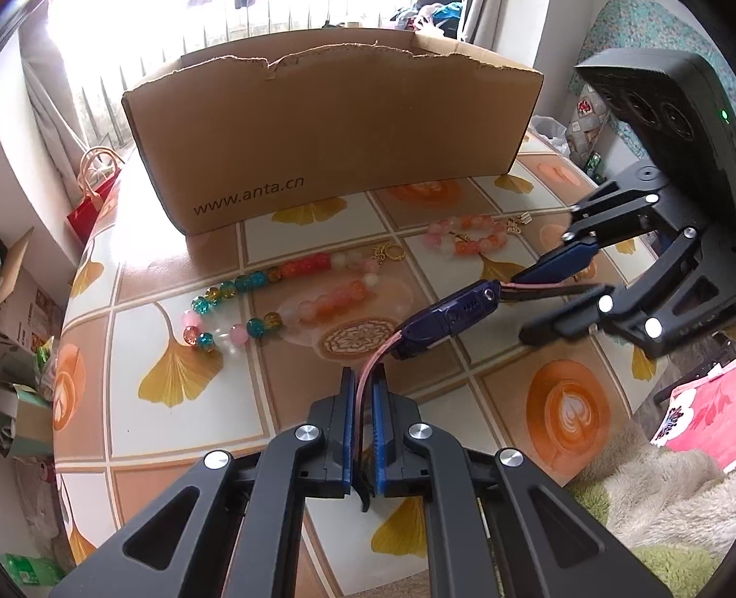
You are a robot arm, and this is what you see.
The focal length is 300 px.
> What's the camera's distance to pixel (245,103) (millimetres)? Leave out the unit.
122
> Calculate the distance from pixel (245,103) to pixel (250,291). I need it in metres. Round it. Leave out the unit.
0.11
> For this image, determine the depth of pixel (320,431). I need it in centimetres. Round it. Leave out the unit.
7
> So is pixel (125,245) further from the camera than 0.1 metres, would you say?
Yes.
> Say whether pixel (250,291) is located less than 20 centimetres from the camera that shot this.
Yes.
